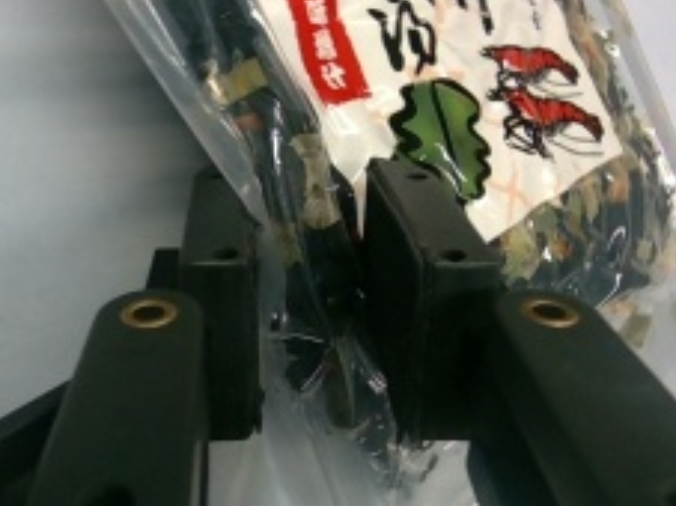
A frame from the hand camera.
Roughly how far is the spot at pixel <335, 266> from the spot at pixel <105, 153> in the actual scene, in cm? 4.4 cm
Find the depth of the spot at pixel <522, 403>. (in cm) 6.9 cm
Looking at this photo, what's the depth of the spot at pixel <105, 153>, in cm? 10.8 cm
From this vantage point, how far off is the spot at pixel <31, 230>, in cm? 9.6 cm
